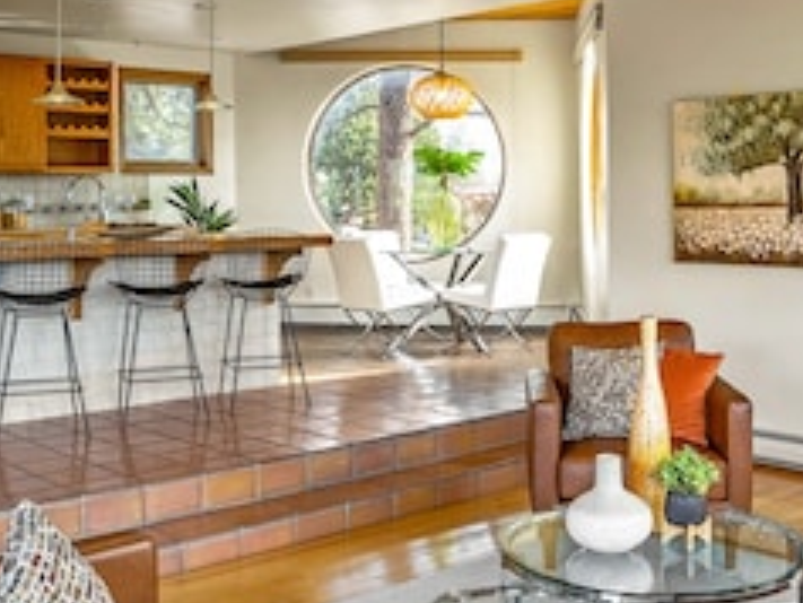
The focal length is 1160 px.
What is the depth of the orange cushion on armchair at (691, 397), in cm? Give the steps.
Endpoints: (693, 349), (678, 444)
Real span ≈ 36.3 cm
Span in pixels = √((693 − 678)² + (444 − 349)²) = 96 px
Distance = focal length × real span ÷ span in pixels = 1160 × 36.3 ÷ 96 = 438.6 cm
